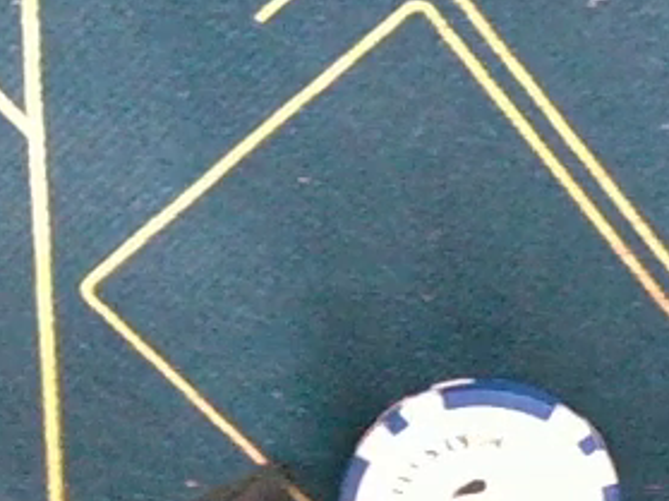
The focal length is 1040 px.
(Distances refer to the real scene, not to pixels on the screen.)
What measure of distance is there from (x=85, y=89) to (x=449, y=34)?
4.6 centimetres

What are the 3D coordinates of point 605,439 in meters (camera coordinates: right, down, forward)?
(0.039, 0.028, 0.147)

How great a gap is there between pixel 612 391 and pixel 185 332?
6.0 centimetres

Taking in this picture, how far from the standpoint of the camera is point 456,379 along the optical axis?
14.6 cm

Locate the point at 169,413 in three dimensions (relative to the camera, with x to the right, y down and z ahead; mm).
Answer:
(-22, 23, 153)

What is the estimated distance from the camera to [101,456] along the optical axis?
0.156m

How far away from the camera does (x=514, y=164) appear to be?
5.46 inches

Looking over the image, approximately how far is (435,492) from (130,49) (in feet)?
0.228

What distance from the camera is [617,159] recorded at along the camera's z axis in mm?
137

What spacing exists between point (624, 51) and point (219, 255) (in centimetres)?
6.0

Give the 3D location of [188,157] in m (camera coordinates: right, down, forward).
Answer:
(-0.018, -0.012, 0.143)

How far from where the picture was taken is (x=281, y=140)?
142 millimetres

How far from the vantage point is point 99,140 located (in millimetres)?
144

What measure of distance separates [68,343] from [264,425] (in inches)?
1.11

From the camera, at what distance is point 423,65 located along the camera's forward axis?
0.137 m

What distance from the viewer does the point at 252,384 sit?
151 millimetres

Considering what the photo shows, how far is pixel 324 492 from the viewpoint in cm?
15.4

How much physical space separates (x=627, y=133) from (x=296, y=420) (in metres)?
0.061
